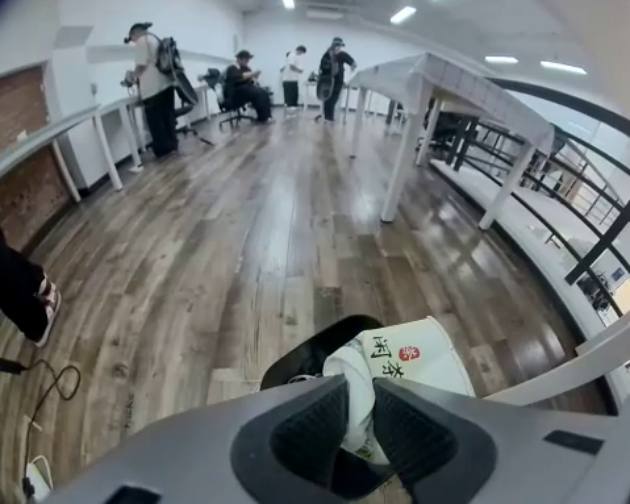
<question>Say the depth of the point at column 537, row 313. Use cm.</question>
<answer>About 52.8 cm.</answer>
<question>Please compute the straight-line distance between the crumpled white paper cup at column 414, row 359 and the wooden floor at column 238, row 236. Use cm.</question>
<answer>About 90.6 cm.</answer>
<question>Compute the depth of the point at column 503, row 119 in camera coordinates. Use cm.</question>
<answer>About 54.5 cm.</answer>
<question>Which is the far one, the wooden floor at column 238, row 236 or the crumpled white paper cup at column 414, row 359?</question>
<answer>The wooden floor.</answer>
